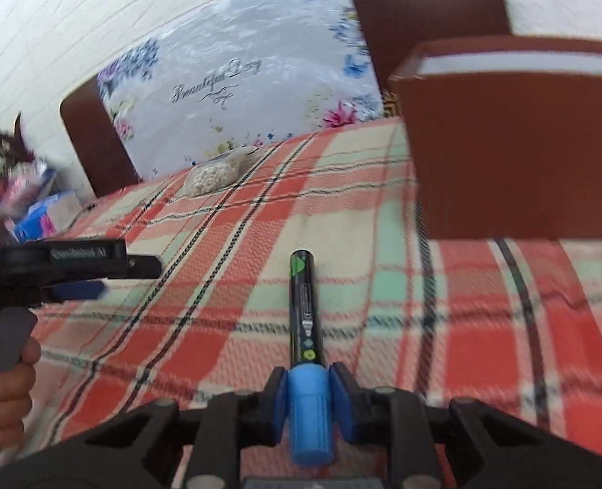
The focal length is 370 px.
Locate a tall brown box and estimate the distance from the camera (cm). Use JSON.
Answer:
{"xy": [549, 150], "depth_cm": 15.1}

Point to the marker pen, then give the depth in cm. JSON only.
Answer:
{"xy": [306, 322], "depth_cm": 16.4}

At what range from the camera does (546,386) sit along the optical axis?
108mm

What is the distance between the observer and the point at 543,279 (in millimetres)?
156

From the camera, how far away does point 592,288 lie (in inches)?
5.44

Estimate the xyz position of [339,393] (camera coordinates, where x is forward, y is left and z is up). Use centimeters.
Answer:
(10.8, -1.2, -4.7)

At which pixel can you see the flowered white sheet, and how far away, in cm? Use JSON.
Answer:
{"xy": [245, 87], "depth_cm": 51.4}

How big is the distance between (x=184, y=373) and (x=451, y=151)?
18.3 centimetres

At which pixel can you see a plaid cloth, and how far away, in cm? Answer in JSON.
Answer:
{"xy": [353, 267], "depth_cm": 21.2}

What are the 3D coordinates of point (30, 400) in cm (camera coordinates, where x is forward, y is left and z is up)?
(16.8, 17.4, -9.1)

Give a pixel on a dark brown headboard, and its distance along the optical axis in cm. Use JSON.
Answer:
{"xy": [422, 8], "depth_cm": 38.7}

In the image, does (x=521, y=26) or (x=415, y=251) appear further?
(x=521, y=26)

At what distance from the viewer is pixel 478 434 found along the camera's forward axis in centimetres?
6.5

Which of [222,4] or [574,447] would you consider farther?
[222,4]

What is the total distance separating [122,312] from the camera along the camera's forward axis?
25.5 centimetres

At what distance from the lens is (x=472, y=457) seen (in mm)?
61

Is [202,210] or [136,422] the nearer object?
[136,422]

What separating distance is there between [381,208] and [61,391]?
0.867 feet

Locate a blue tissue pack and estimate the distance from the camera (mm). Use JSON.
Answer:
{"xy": [42, 216], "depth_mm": 559}

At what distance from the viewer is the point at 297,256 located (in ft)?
0.708

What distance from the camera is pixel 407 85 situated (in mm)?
165

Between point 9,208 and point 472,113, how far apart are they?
84.3cm

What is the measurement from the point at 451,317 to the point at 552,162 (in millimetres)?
99
